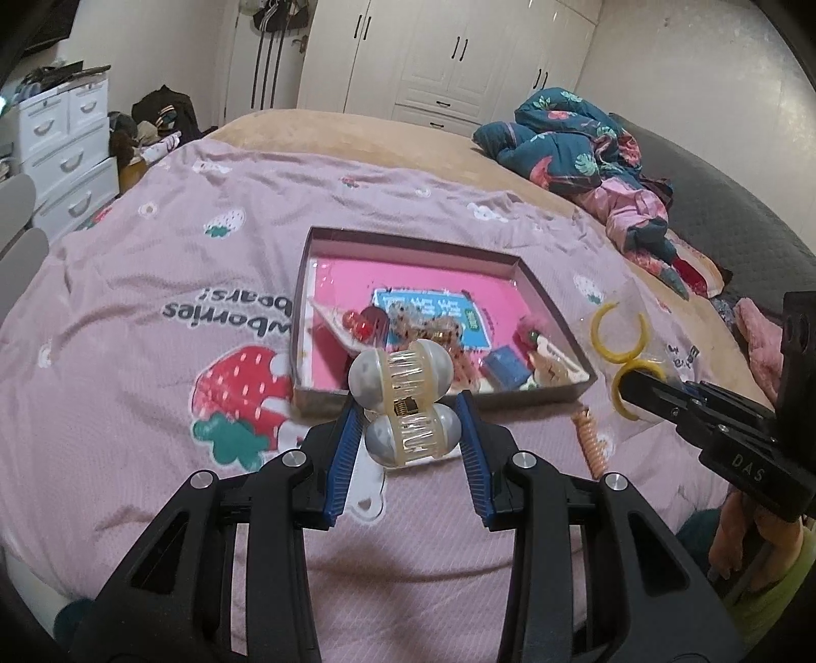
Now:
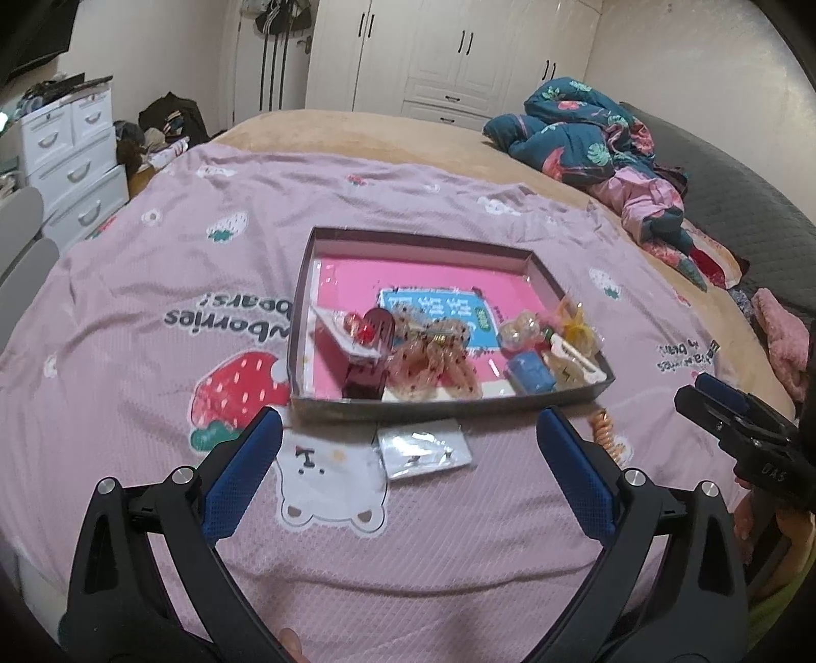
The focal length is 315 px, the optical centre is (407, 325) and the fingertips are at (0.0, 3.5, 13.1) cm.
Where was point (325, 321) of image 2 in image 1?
[326, 317]
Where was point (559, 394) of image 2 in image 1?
[543, 391]
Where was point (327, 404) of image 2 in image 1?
[329, 396]
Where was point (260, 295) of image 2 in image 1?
[259, 291]
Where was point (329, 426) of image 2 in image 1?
[327, 418]
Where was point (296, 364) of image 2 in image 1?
[297, 358]
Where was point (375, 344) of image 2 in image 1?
[371, 341]
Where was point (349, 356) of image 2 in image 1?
[349, 351]
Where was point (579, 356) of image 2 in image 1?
[563, 356]
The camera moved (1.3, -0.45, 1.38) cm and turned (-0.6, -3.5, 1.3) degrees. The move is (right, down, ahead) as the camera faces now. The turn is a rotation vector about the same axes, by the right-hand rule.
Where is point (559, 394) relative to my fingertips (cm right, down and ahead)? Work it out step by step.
Same point in image 1: (543, 391)
Lens distortion: too large to triangulate
Depth by eye ≈ 24.8 cm
Right of the camera ≈ 13.3 cm
Down from the camera ≈ 6.1 cm
Offset = (right, down, depth) − fingertips = (13.3, 6.1, 24.8) − (0.0, 3.5, 13.1) = (13.3, 2.6, 11.7) cm
If I closed now, would that point be between the fingertips? no
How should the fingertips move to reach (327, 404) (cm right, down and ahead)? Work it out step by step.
Same point in image 1: (329, 396)
Lens distortion: small
Without the rotation = (329, 396) rotated by (0.6, 3.5, -1.3) degrees = (351, 393)
Disparity in x = 351 − 327 = 24 px
Pixels from centre = 351 − 407 = -56 px
Depth = (focal length × move right − pixels from centre × move ahead) ÷ disparity = (315 × 1.3 − (-56) × 1.38) ÷ 24 = (409.5 − (-77.28)) ÷ 24 = 486.78 ÷ 24 = 20.3 cm
Right of the camera ≈ -5.4 cm
Down from the camera ≈ 5.3 cm
Offset = (right, down, depth) − fingertips = (-5.4, 5.3, 20.3) − (0.0, 3.5, 13.1) = (-5.4, 1.8, 7.2) cm
If I closed now, would that point be between the fingertips? no
